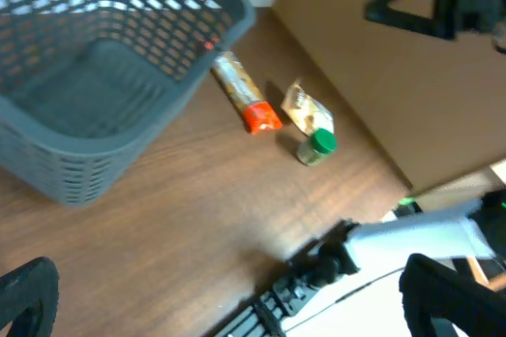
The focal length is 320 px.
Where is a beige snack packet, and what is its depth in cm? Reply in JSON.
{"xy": [308, 113], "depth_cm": 86.2}
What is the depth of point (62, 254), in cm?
47.6
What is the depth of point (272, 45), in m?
1.020
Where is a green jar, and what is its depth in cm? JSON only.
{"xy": [318, 146], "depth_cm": 75.1}
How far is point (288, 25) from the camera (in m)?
1.111
